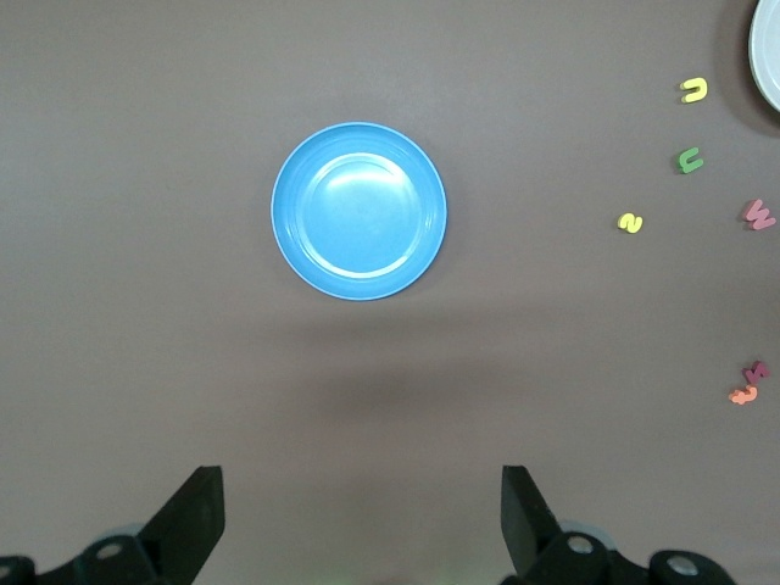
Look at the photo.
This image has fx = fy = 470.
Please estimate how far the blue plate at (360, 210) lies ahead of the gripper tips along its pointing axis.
Approximately 39.4 centimeters.
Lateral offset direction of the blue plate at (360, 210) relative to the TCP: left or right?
For the blue plate at (360, 210), it's left.
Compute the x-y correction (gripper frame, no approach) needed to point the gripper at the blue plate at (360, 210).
Move 2.9 centimeters left and 12.9 centimeters up.
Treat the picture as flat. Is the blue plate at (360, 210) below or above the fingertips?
In the picture, the blue plate at (360, 210) is above the fingertips.
